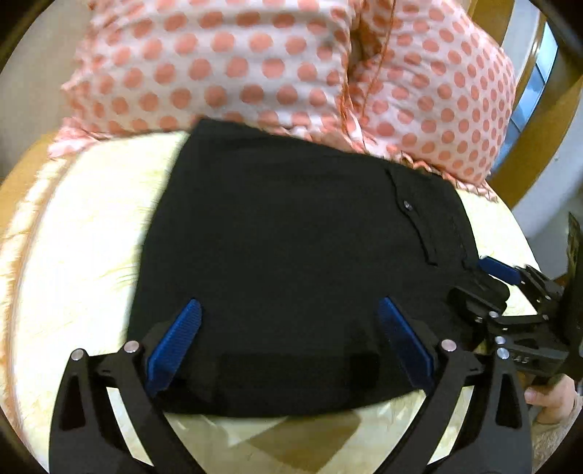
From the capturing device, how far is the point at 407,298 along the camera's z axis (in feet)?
0.477

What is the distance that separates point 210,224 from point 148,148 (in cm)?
17.0

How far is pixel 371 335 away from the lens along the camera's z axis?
0.126 m

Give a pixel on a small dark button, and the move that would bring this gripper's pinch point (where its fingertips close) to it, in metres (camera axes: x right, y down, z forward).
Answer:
[406,205], offset (0.117, -0.068, 0.072)

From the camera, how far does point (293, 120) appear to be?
26.6cm

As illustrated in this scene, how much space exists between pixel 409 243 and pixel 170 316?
18.6cm

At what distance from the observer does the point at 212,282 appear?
12.3cm

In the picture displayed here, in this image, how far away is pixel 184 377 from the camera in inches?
3.59

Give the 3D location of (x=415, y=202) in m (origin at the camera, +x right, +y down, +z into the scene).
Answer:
(0.133, -0.039, 0.211)

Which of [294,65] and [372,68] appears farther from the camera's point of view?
[372,68]

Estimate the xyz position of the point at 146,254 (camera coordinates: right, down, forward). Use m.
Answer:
(-0.092, 0.010, 0.121)

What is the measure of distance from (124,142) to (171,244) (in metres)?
0.215

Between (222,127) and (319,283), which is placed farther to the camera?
(222,127)

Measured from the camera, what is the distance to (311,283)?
13.8 cm

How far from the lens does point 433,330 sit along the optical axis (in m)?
0.133

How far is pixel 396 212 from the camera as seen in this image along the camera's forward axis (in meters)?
0.194

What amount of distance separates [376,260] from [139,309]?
16.2 centimetres

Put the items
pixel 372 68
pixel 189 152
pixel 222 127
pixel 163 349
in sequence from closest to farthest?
pixel 163 349 < pixel 189 152 < pixel 222 127 < pixel 372 68
